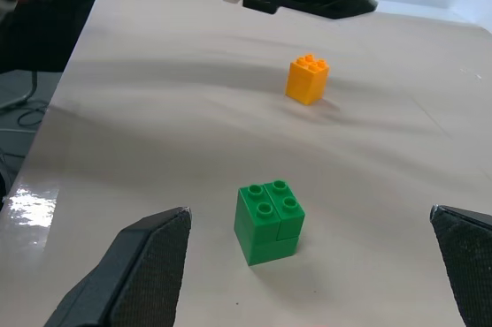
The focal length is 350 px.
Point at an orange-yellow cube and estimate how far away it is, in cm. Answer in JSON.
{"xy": [307, 72], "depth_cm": 34.6}
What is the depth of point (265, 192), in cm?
21.2
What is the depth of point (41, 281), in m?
0.186
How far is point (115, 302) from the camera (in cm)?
6.0
